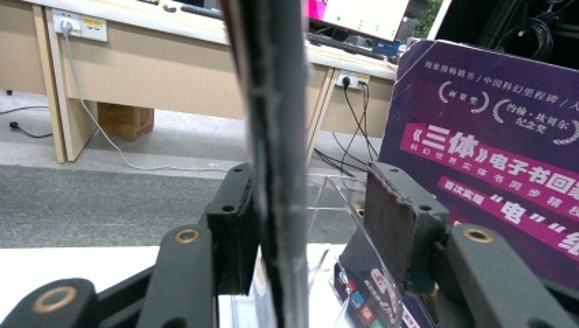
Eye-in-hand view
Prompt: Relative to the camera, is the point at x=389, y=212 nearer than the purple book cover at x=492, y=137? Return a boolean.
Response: true

